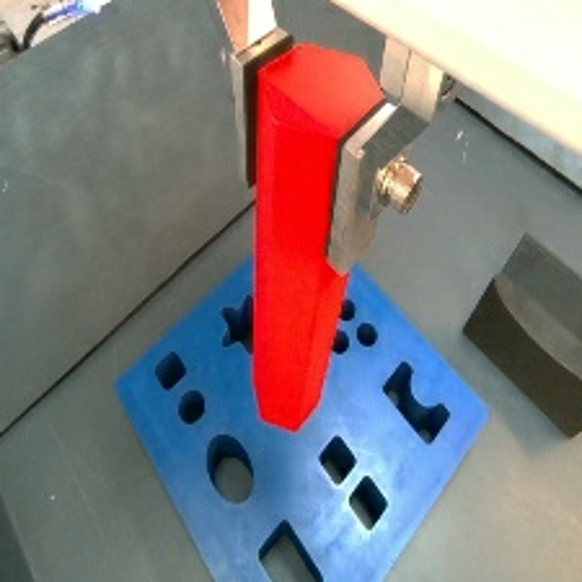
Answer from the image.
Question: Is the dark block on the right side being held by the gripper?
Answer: No, the dark block is resting on the grey surface.

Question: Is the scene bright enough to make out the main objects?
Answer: Yes, the scene is well lit and the main objects are easy to make out.

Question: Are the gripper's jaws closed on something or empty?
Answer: The jaws are closed on a red piece.

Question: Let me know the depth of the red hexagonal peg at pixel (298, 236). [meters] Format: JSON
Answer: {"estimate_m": 0.145}

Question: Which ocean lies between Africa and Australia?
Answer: The Indian Ocean lies between Africa and Australia.

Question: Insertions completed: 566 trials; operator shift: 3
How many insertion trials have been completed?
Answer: 566 trials have been completed.

